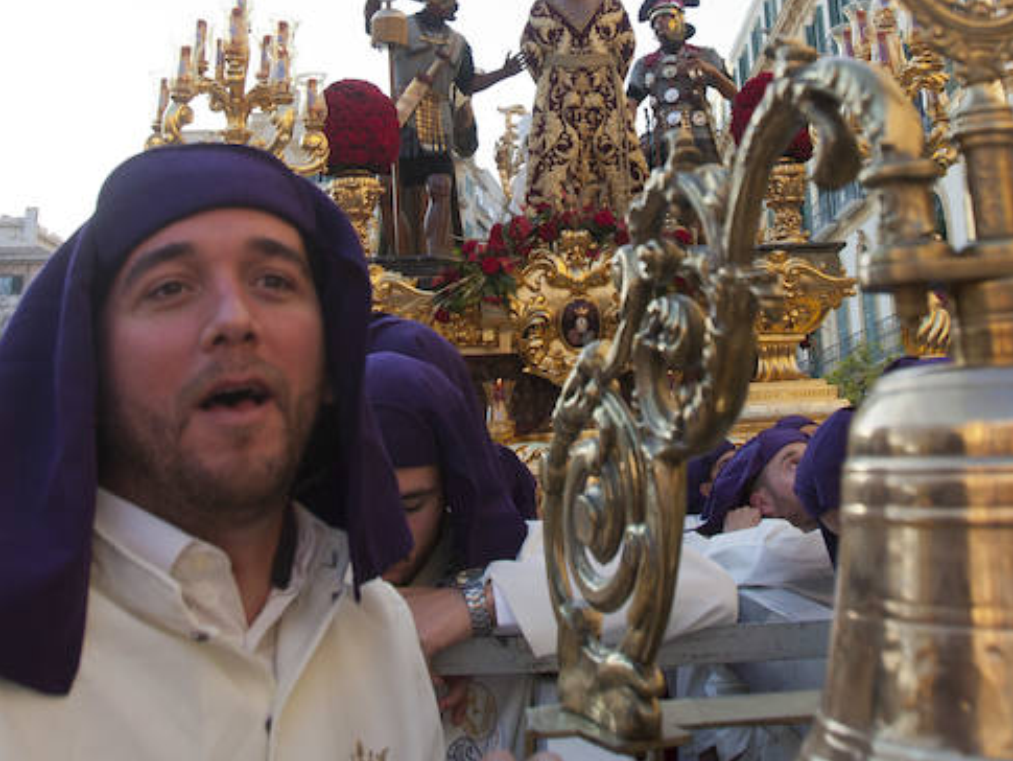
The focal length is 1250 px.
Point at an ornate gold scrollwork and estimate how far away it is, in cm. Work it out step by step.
Pixel: (675, 389)
Endpoints: (562, 703), (794, 51)
Size in the image = √((794 − 562)² + (703 − 51)²) = 692 px
Real size ≈ 74.4 cm
Depth = focal length × real size / size in the image = 1250 × 74.4 / 692 = 134.4 cm
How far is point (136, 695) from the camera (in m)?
1.712
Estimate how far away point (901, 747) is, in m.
1.067
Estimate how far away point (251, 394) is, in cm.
185.5
